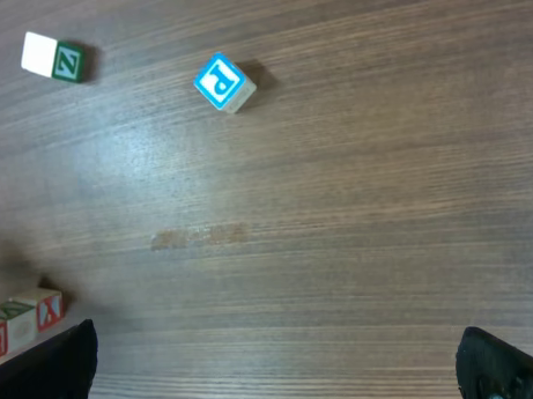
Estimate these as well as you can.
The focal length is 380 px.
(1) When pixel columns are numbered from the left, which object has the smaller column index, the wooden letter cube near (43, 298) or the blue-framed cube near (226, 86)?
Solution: The wooden letter cube.
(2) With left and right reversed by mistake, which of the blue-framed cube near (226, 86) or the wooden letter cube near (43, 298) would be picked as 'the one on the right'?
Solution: The wooden letter cube.
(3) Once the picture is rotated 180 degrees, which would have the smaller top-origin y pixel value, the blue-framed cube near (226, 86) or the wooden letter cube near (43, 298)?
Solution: The wooden letter cube.
